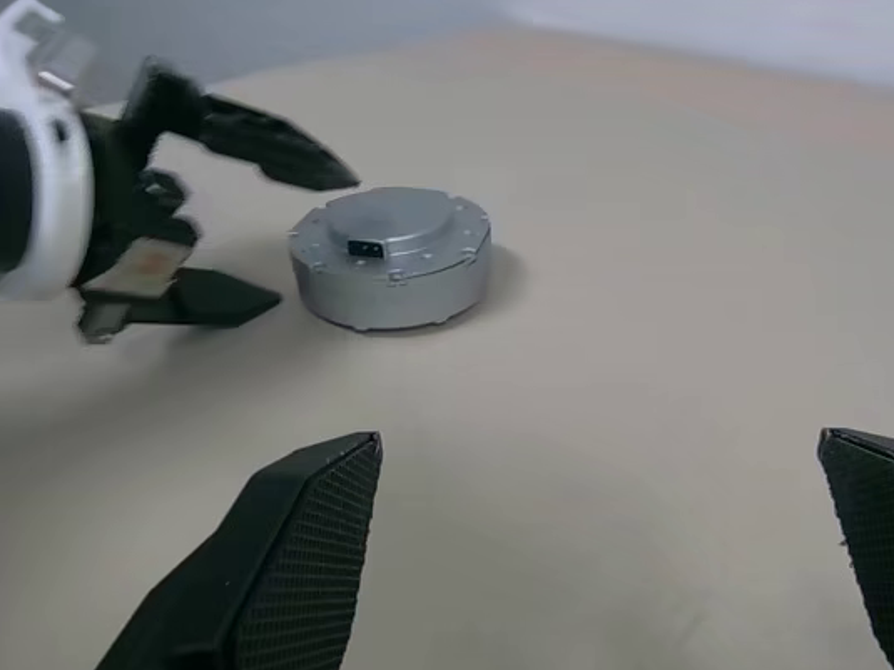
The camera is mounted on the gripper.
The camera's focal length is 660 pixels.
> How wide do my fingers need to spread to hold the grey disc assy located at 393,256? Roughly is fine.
0.08 m
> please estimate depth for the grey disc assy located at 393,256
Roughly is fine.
0.28 m
